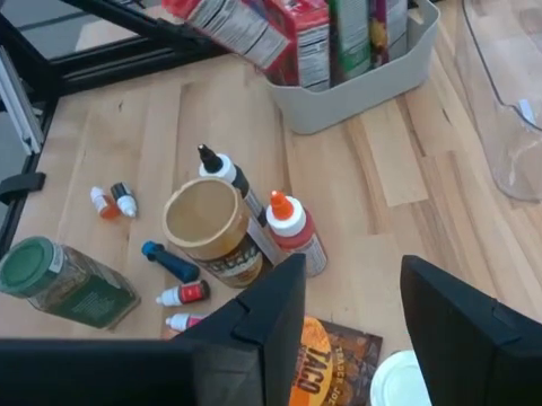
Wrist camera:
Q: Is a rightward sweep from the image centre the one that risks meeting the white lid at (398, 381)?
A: yes
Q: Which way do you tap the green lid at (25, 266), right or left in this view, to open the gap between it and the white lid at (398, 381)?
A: left
